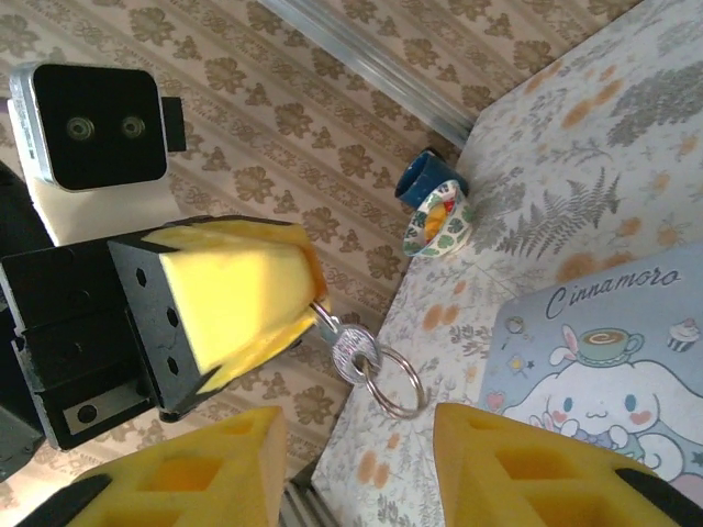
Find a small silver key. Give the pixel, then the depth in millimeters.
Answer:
(349, 354), 113 millimeters

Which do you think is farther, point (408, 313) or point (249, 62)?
point (249, 62)

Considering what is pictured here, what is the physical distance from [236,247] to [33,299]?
0.072 meters

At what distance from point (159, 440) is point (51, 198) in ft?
1.933

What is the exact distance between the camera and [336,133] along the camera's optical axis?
0.793m

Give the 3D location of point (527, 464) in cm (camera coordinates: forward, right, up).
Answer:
(7.4, 3.0, -3.5)

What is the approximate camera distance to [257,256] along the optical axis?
4.51 inches

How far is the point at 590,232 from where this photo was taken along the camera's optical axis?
39.2 cm

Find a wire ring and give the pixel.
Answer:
[392,384]

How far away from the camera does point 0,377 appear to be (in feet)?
0.665

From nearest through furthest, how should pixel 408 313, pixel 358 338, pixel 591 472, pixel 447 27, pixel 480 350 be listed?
1. pixel 591 472
2. pixel 358 338
3. pixel 480 350
4. pixel 408 313
5. pixel 447 27

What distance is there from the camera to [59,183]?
143mm

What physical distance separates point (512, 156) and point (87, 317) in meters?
0.583

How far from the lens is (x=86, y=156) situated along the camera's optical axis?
0.147 meters

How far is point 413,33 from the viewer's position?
2.401 ft

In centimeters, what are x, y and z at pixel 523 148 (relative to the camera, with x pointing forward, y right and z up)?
(58.7, 23.2, 15.7)

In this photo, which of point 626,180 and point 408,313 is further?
point 408,313

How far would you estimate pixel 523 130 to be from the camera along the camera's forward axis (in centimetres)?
61.6

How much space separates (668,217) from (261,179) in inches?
22.92
